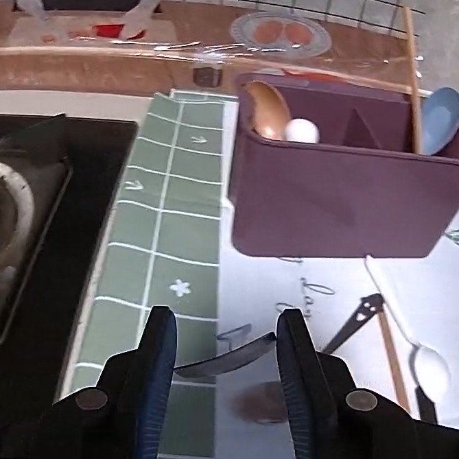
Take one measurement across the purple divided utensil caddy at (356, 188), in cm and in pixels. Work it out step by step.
Real span ≈ 13.4 cm
Edges: (351, 257), (364, 87)
Apparent span = √((364 - 351)² + (257 - 87)²) = 170 px
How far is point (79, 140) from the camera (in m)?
0.395
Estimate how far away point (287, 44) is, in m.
0.458
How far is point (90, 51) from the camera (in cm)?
45.7
